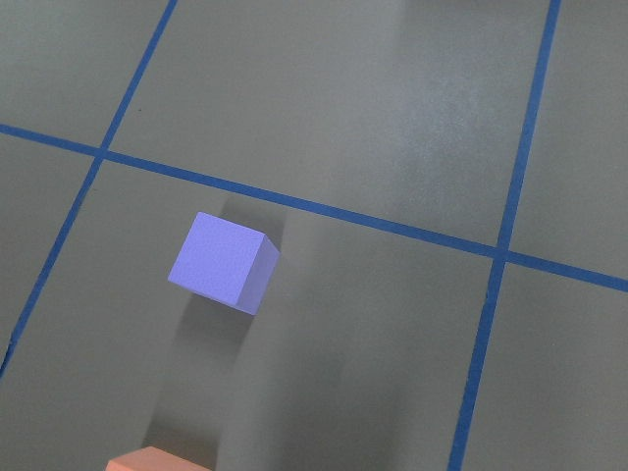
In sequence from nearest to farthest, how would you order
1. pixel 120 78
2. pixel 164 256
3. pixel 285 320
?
1. pixel 285 320
2. pixel 164 256
3. pixel 120 78

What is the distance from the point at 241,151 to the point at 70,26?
278 millimetres

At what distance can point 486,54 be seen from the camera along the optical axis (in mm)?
447

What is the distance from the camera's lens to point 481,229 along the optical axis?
15.71 inches

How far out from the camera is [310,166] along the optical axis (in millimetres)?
438

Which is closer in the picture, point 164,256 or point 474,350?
point 474,350

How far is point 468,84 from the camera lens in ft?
1.444

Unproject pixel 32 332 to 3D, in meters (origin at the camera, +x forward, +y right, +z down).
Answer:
(0.426, -0.265, 0.093)

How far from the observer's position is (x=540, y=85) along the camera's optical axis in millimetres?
430

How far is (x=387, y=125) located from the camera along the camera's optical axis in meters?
0.439

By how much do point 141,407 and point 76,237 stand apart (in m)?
0.179

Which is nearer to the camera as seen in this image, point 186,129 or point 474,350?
point 474,350

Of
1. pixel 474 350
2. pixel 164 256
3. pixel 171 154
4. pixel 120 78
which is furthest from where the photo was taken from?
pixel 120 78

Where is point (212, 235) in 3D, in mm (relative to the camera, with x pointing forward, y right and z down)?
(365, -82, 1)

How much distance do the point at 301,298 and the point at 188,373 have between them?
118 mm

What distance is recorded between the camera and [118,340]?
1.354 feet

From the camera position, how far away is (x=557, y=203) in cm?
39.6

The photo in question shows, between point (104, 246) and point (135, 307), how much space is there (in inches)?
2.82

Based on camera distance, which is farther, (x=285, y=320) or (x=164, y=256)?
(x=164, y=256)

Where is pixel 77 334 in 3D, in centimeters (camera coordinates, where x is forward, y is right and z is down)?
(41.9, -22.0, 9.3)

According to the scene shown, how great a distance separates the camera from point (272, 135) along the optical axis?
45.3cm

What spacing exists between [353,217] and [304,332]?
0.113m

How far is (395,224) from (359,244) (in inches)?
1.49
